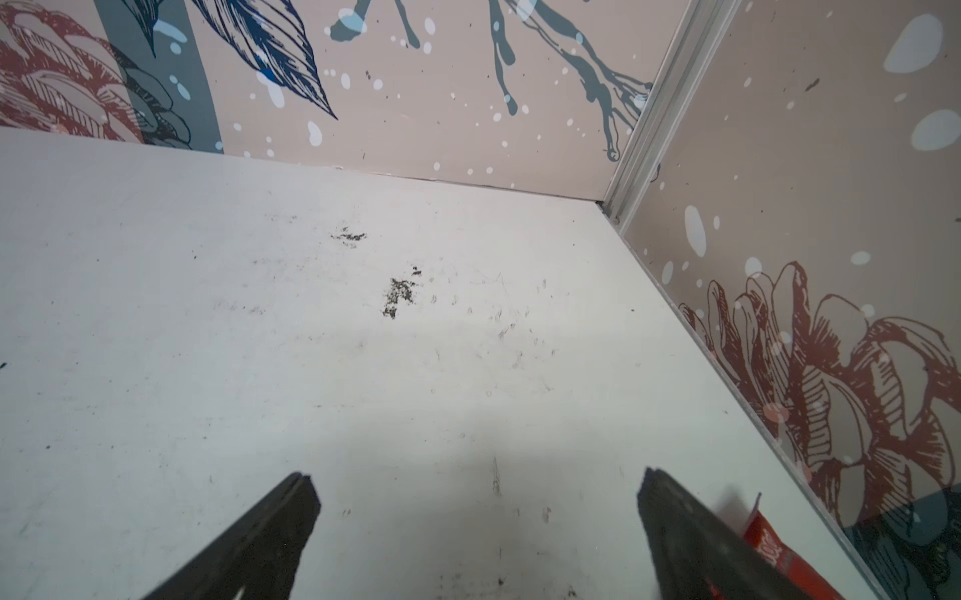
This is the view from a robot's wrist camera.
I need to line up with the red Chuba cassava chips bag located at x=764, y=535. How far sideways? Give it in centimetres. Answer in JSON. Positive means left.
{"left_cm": -16.1}

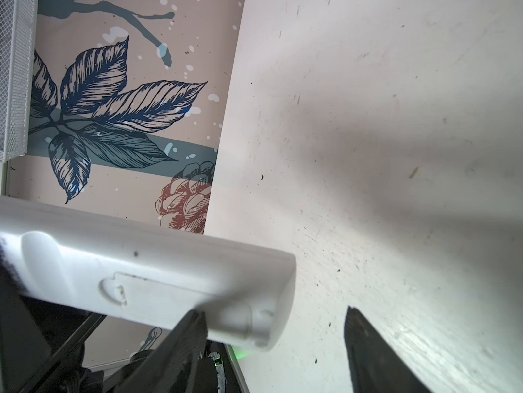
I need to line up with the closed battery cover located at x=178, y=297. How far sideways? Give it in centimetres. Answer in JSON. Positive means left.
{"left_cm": 3.8}

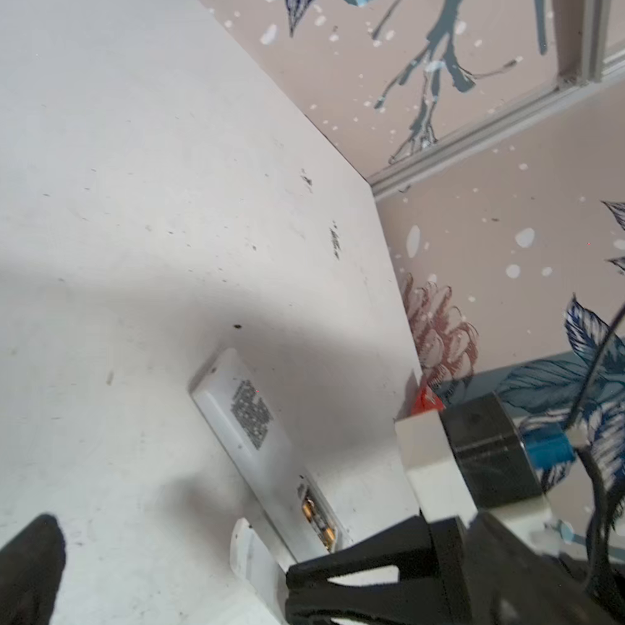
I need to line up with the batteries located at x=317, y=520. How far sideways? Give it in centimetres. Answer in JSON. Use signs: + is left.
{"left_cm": -4.5}

